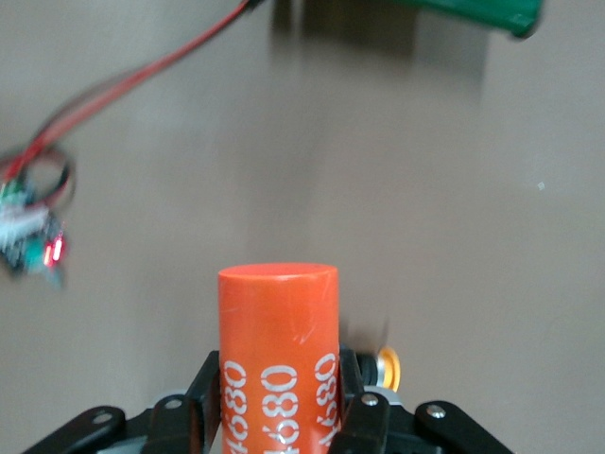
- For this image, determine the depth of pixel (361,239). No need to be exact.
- 30 centimeters or so.
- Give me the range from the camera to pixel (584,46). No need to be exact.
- Estimated at 35 centimeters.
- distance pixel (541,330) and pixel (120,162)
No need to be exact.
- My estimate is 40 centimeters.
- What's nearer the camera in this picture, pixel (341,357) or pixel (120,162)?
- Closer: pixel (341,357)
